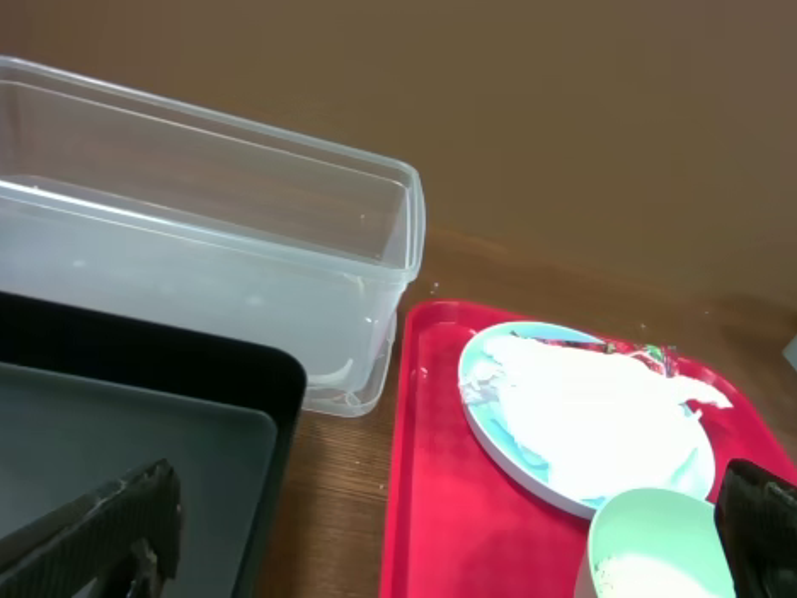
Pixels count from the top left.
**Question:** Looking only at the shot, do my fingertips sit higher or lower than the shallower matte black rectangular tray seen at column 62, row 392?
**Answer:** The fingertips are lower in the shot.

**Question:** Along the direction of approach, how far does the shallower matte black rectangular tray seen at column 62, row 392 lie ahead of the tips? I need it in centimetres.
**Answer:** Roughly 16.6 cm ahead of the tips.

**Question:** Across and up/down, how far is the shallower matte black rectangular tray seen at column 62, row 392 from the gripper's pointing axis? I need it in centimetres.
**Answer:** The gripper should go 20.7 cm to the left and 10.3 cm down.

